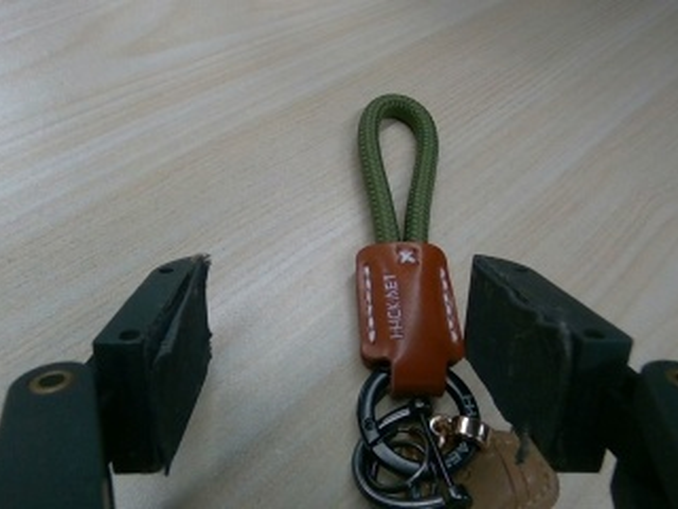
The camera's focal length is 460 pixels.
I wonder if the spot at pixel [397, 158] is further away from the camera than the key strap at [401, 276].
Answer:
Yes.
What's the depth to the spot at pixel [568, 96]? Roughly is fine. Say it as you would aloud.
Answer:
Twenty centimetres.
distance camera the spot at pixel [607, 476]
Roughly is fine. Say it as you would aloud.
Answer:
Ten centimetres.
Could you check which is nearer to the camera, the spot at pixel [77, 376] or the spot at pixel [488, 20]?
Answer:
The spot at pixel [77, 376].
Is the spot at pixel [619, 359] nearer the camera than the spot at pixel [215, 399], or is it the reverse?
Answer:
The spot at pixel [619, 359].
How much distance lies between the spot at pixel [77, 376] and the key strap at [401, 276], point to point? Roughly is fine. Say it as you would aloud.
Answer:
Eight centimetres.
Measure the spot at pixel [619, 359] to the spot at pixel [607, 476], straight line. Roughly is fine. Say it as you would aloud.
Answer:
Five centimetres.
